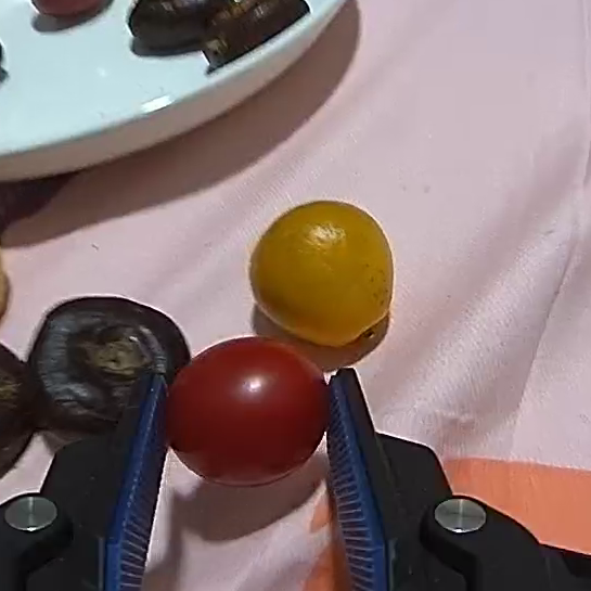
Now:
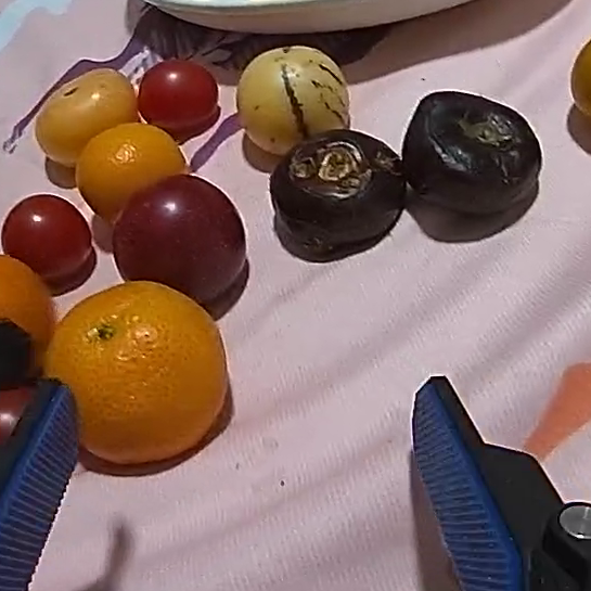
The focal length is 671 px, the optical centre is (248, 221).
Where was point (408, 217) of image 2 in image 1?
[39, 444]
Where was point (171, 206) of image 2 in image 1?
out of view
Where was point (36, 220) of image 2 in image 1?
out of view
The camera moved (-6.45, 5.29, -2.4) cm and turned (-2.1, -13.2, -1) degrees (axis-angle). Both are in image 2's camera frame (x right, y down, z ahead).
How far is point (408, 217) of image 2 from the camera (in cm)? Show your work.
In image 1: (39, 444)
Lens distortion: too large to triangulate
Depth ≈ 19.7 cm
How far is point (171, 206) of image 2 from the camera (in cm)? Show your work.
In image 1: out of view, so can't triangulate
Depth ≈ 18.4 cm
